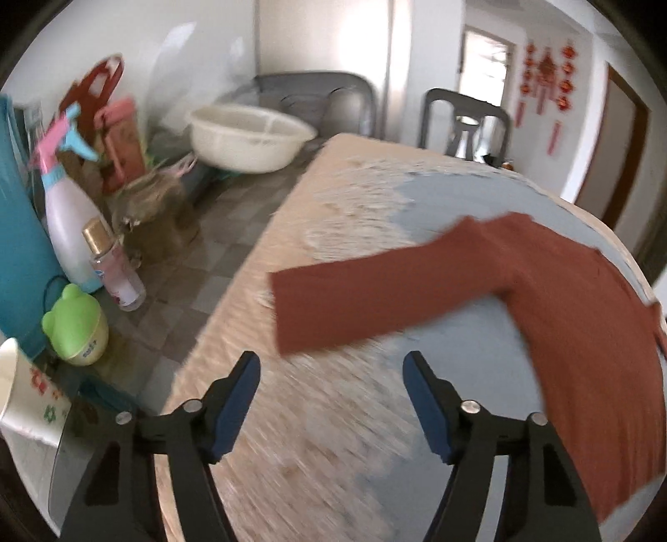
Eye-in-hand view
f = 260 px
measured depth of point x=302, y=100 = 58 cm.
farther of point x=514, y=417 and point x=189, y=142 = Point x=189, y=142.
point x=184, y=176/point x=437, y=359 farther from lens = Point x=184, y=176.
point x=349, y=355 range from camera = 16 cm.
